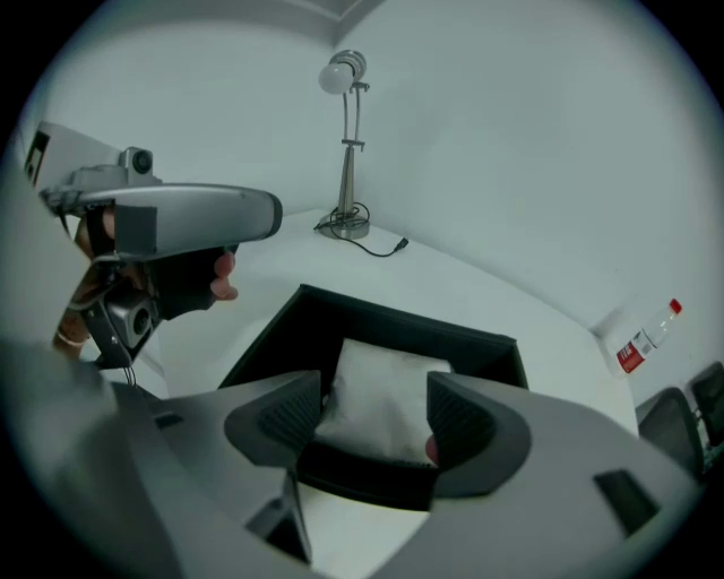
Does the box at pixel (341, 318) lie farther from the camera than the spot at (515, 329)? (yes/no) No
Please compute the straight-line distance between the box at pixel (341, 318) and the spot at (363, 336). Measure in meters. Roughly 0.025 meters
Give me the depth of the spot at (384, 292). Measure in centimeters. Roughly 30.3 centimeters
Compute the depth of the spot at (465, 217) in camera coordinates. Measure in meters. Roughly 0.395 meters
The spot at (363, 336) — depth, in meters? Roughly 0.145 meters
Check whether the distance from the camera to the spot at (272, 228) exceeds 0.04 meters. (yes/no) Yes
